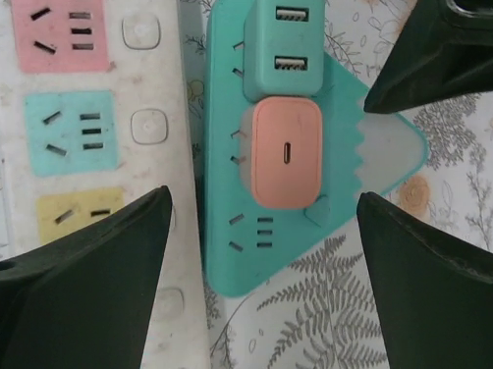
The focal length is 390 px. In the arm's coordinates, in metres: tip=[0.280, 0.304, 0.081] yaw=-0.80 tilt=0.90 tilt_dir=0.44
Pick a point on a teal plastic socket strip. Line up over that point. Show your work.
Teal plastic socket strip: pixel (253, 239)
Spot straight below the gripper: (263, 199)
Gap right in the image ≈ 0.011 m (as if seen from straight overhead; perspective puts the point's pixel left of the landing spot)
Gap up in the image ≈ -0.027 m
Image right, in the arm's axes = (cos(yaw), sin(yaw)) = (cos(-0.80), sin(-0.80)) = (0.697, -0.717)
Image up, in the arm's axes = (-sin(yaw), cos(yaw)) = (0.717, 0.697)
Move = gap right * image right + gap up * image up = 0.011 * (0.697, -0.717) + (-0.027) * (0.717, 0.697) = (-0.012, -0.027) m
Goal = tip + move = (0.280, 0.304) + (-0.012, -0.027) = (0.268, 0.277) m
Distance to move = sqrt((-0.012)^2 + (-0.027)^2) = 0.030 m
Lined up to begin with (within 0.02 m)? 0.030 >= 0.02, so no
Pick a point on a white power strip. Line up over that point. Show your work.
White power strip: pixel (112, 121)
Spot straight below the gripper: (263, 199)
Gap right in the image ≈ -0.053 m
Gap up in the image ≈ 0.030 m
Image right, in the arm's axes = (cos(yaw), sin(yaw)) = (cos(-0.80), sin(-0.80)) = (0.697, -0.717)
Image up, in the arm's axes = (-sin(yaw), cos(yaw)) = (0.717, 0.697)
Move = gap right * image right + gap up * image up = -0.053 * (0.697, -0.717) + 0.030 * (0.717, 0.697) = (-0.015, 0.059) m
Goal = tip + move = (0.280, 0.304) + (-0.015, 0.059) = (0.265, 0.363) m
Distance to move = sqrt((-0.015)^2 + 0.059^2) = 0.061 m
Lined up to begin with (within 0.02 m)? 0.061 >= 0.02, so no
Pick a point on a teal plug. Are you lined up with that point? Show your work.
Teal plug: pixel (284, 24)
Spot straight below the gripper: (263, 199)
Gap right in the image ≈ 0.005 m
Gap up in the image ≈ 0.065 m
Image right, in the arm's axes = (cos(yaw), sin(yaw)) = (cos(-0.80), sin(-0.80)) = (0.697, -0.717)
Image up, in the arm's axes = (-sin(yaw), cos(yaw)) = (0.717, 0.697)
Move = gap right * image right + gap up * image up = 0.005 * (0.697, -0.717) + 0.065 * (0.717, 0.697) = (0.050, 0.042) m
Goal = tip + move = (0.280, 0.304) + (0.050, 0.042) = (0.330, 0.346) m
Distance to move = sqrt(0.050^2 + 0.042^2) = 0.065 m
Lined up (within 0.02 m)? 0.065 >= 0.02, so no
